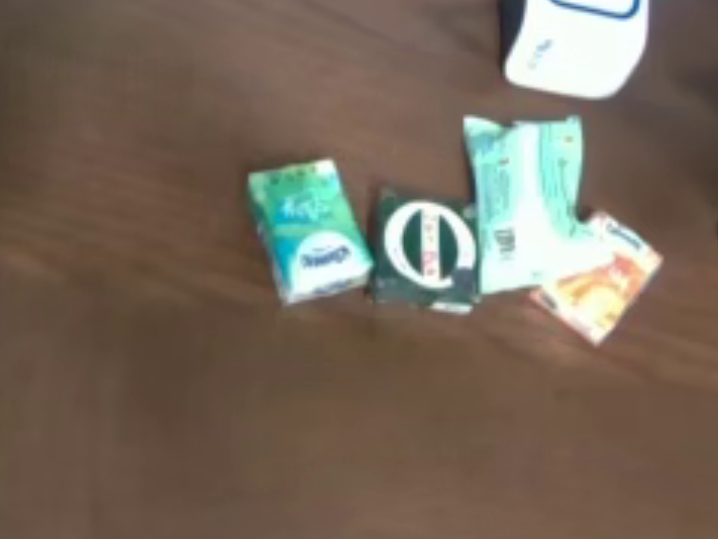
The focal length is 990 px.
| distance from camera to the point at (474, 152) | 24 inches. |
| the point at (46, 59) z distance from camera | 23 inches. |
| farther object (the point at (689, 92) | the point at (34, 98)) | The point at (689, 92). |
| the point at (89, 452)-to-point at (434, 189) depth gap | 5 inches. |
